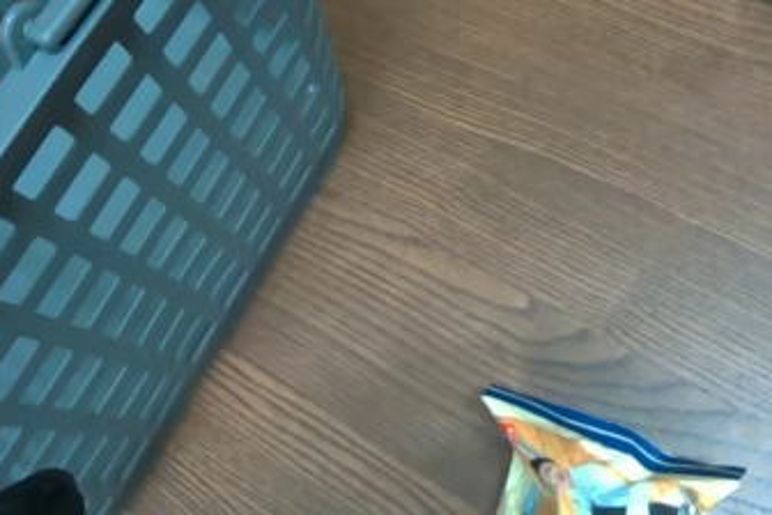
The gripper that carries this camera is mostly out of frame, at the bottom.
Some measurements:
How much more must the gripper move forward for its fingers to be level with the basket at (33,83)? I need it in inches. ~5.8 in.
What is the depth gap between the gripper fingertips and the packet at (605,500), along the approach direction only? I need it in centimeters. ~19.4 cm.
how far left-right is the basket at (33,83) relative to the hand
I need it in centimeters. 12.7 cm to the left.
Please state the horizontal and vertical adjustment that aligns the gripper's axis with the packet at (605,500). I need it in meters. 0.069 m to the right; 0.189 m down.
